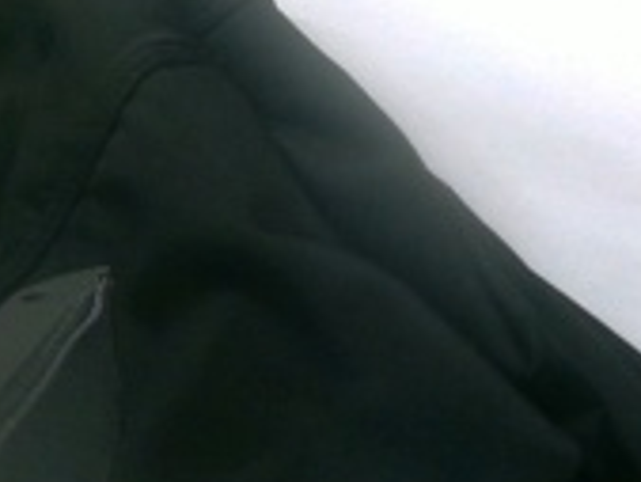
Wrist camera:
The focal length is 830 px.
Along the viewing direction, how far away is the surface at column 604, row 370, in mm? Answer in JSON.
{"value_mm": 134}
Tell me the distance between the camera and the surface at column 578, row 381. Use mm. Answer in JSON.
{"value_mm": 135}
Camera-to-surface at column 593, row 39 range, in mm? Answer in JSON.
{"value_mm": 192}
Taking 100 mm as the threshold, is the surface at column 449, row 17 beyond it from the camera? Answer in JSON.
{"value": true}
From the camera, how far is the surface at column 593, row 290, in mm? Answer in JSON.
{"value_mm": 154}
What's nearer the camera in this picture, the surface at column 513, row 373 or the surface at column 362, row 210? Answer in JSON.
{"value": "surface at column 513, row 373"}
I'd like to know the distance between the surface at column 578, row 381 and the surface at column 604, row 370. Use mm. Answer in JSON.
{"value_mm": 5}
